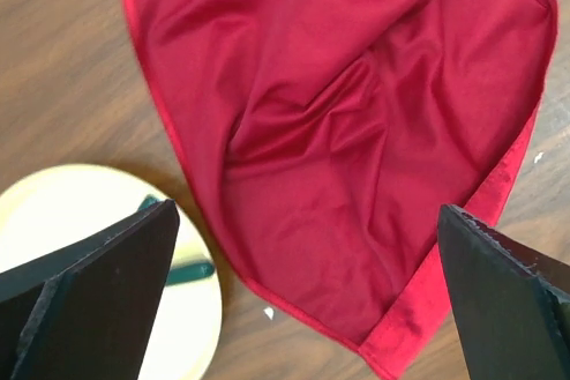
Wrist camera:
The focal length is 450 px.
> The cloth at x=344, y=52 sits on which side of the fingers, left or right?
right
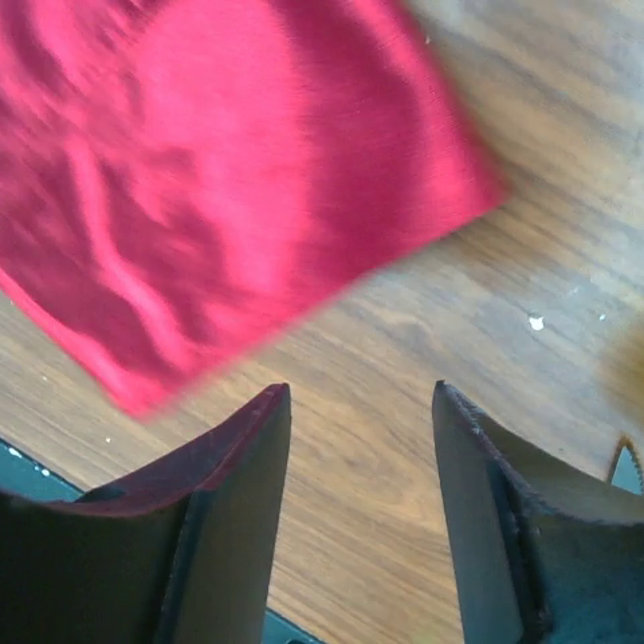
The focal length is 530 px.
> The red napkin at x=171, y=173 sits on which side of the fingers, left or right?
left
